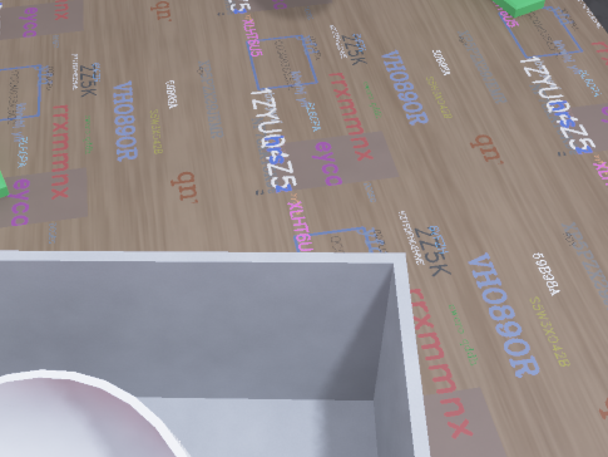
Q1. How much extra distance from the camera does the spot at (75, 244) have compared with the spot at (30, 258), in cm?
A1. 16.3cm.

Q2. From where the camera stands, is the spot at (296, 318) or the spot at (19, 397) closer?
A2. The spot at (19, 397).

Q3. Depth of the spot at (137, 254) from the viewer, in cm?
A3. 38.0cm.

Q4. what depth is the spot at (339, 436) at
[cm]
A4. 45.3cm.

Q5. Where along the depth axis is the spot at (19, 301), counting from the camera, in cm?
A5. 39.9cm.

